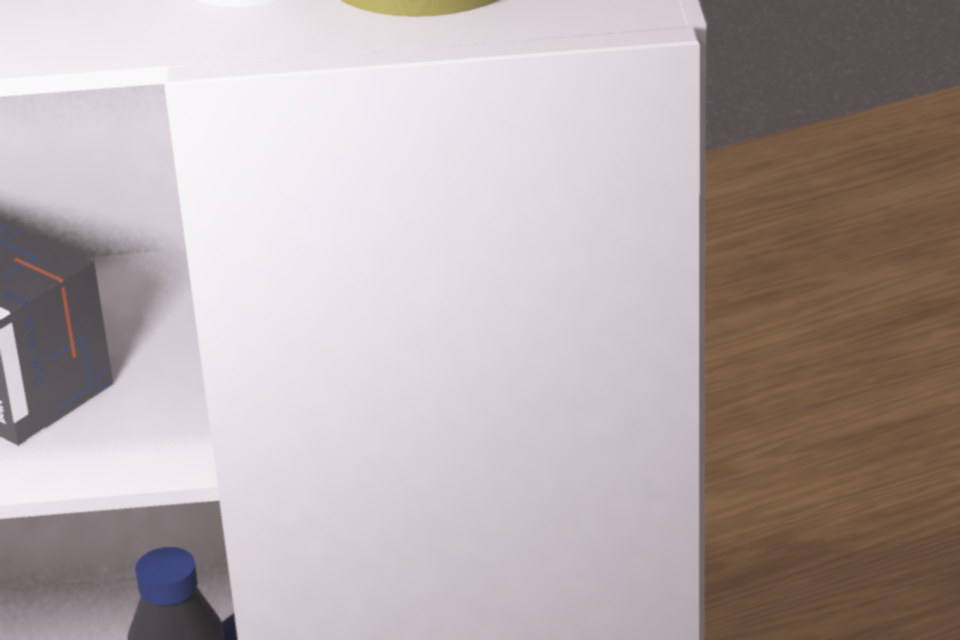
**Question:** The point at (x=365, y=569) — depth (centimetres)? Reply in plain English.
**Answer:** In camera coordinates, the point at (x=365, y=569) has a depth of 120.7 cm.

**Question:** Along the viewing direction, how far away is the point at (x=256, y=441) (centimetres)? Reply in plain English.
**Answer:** In this image, the depth of the point at (x=256, y=441) is roughly 116.1 cm.

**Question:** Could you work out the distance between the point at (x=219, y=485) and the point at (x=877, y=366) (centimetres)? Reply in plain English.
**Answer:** As the crow flies, the point at (x=219, y=485) to the point at (x=877, y=366) is 96.4 cm.

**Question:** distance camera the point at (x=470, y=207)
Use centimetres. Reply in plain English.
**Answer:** Looking through the camera, the point at (x=470, y=207) is about 110.0 cm away.

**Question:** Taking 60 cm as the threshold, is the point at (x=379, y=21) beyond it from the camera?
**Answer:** Yes

